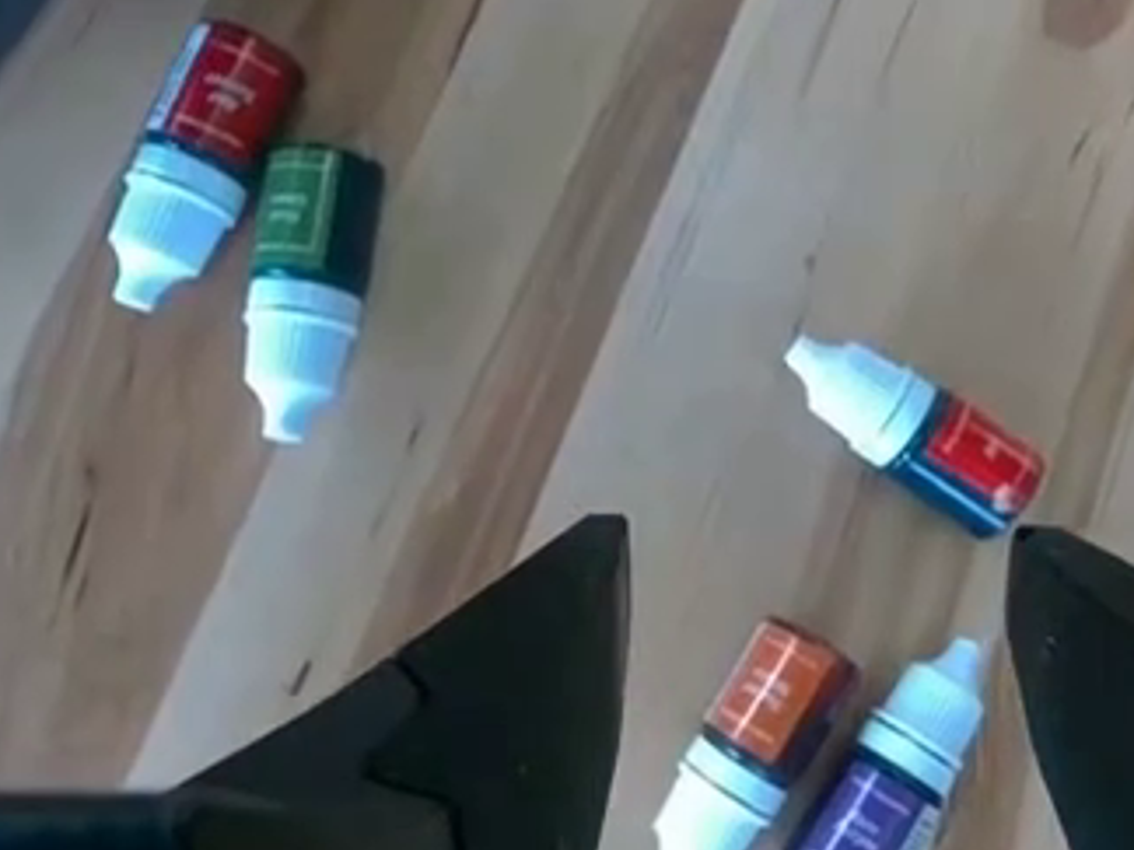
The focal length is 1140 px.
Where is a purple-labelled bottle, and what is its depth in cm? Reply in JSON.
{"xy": [859, 848], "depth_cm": 18.1}
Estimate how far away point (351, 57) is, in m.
0.204
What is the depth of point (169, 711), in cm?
18.3
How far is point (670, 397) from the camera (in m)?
0.205
